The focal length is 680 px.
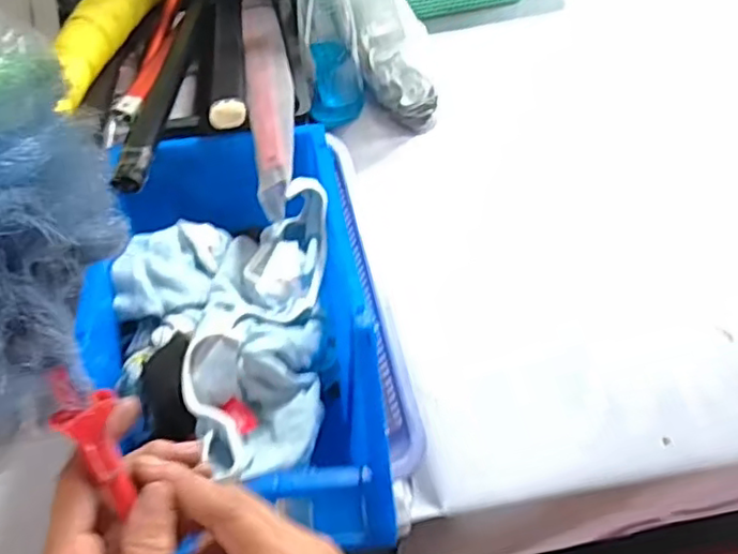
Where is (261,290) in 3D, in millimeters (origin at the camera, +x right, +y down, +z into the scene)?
(-84, 11, 511)

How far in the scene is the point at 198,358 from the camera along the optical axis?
1.564 feet

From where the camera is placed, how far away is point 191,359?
477 mm

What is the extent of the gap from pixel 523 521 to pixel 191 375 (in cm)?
50.9

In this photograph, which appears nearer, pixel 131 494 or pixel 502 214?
pixel 131 494

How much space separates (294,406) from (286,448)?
30 millimetres

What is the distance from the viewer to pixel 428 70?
0.954 m

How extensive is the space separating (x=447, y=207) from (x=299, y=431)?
0.552 meters

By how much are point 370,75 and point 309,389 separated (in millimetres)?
429

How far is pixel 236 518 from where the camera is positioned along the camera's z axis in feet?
0.886

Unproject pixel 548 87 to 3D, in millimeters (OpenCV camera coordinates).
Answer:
(218, -241, 916)

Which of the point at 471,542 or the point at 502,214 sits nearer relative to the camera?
the point at 471,542

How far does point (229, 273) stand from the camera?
1.759 feet

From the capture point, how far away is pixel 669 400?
0.705 m

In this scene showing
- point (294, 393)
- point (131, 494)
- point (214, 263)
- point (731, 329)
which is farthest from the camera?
point (731, 329)

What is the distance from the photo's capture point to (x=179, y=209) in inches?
23.23

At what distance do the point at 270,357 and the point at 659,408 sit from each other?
16.06 inches

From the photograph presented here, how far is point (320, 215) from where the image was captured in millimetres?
548

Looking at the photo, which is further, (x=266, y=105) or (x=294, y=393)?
(x=266, y=105)

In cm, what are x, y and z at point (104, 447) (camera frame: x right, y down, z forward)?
(-10.8, 7.0, 26.0)

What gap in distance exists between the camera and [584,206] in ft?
3.030

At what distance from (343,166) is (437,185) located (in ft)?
1.059

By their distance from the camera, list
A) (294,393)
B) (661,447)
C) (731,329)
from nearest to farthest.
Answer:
(294,393) → (661,447) → (731,329)
